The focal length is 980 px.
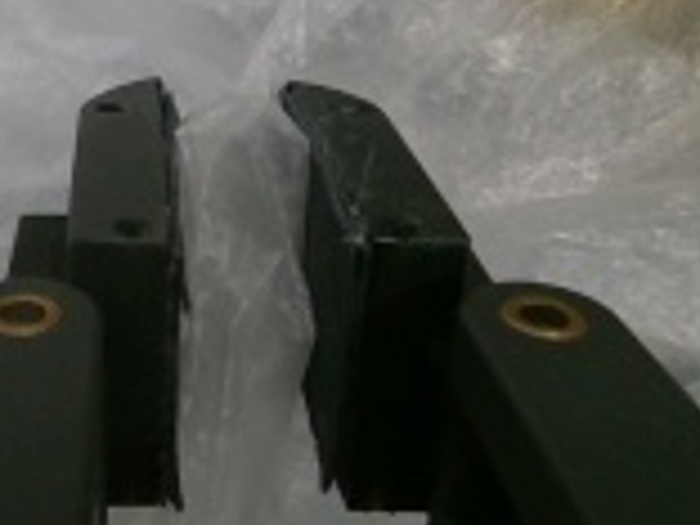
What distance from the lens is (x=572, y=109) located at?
0.416ft

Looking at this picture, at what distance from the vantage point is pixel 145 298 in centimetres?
7.1

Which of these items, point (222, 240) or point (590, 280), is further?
point (590, 280)

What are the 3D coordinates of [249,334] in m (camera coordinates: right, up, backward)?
(-0.010, -0.007, -0.092)

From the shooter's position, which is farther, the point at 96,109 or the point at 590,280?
the point at 590,280

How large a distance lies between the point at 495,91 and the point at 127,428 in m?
0.070

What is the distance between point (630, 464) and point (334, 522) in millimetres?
41

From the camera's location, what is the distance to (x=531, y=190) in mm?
120

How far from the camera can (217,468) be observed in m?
0.090

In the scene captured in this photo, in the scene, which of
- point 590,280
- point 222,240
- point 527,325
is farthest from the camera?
point 590,280

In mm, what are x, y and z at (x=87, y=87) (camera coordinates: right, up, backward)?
(-30, 20, -107)

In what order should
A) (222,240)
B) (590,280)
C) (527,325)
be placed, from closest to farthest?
(527,325), (222,240), (590,280)

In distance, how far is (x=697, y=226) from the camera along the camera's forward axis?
4.87 inches

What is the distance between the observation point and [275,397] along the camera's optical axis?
92mm

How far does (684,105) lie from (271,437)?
0.072m

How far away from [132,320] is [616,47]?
85 mm

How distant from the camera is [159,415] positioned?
0.073m

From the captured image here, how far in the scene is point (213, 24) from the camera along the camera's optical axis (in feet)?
0.376

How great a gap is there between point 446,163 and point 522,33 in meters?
0.023

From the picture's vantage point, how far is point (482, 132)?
122mm

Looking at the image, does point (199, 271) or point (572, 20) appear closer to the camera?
point (199, 271)

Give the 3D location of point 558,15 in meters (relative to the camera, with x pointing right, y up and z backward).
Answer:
(0.026, 0.032, -0.131)
